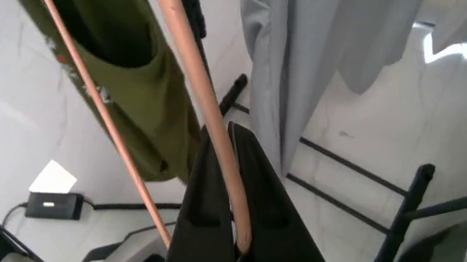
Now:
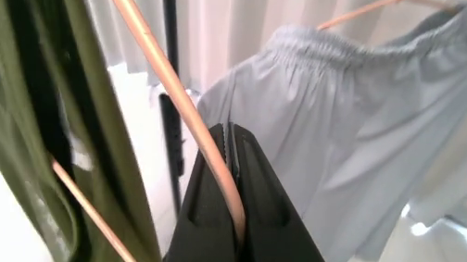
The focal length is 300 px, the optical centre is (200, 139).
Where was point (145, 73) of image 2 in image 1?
out of view
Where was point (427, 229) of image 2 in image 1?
out of view
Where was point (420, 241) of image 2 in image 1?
out of view
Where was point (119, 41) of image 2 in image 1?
out of view
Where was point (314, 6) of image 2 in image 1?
out of view
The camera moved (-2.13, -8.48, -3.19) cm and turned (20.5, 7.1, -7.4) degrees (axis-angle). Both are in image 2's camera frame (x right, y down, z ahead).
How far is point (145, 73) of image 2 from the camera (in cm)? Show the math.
Same point in image 1: out of view, so can't triangulate
Depth ~ 185.8 cm
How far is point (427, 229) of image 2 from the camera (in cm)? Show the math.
Same point in image 1: out of view, so can't triangulate
Depth ~ 122.4 cm
